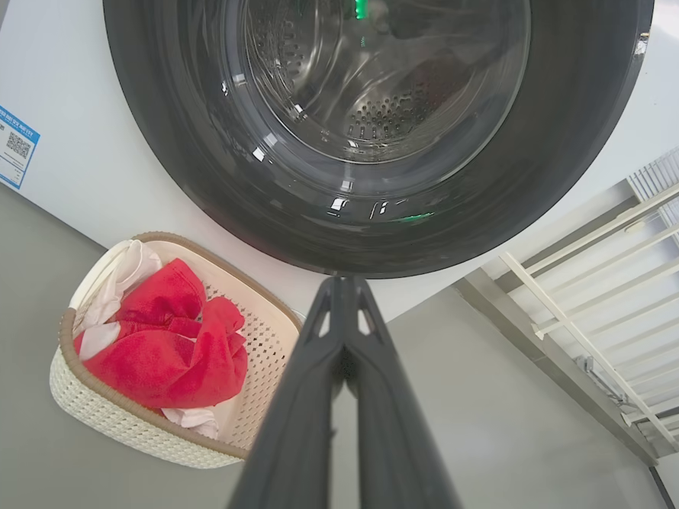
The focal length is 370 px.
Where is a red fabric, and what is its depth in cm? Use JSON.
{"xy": [172, 362], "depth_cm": 40.8}
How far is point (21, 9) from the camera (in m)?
0.386
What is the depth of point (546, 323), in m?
1.750
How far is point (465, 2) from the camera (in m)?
0.375
